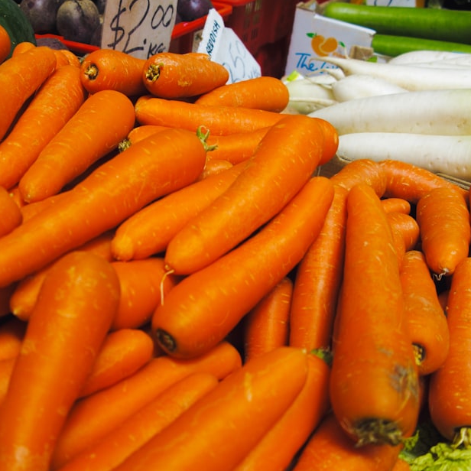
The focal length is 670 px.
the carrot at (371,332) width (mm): 51
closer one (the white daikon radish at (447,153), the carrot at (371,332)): carrot
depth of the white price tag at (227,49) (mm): 889
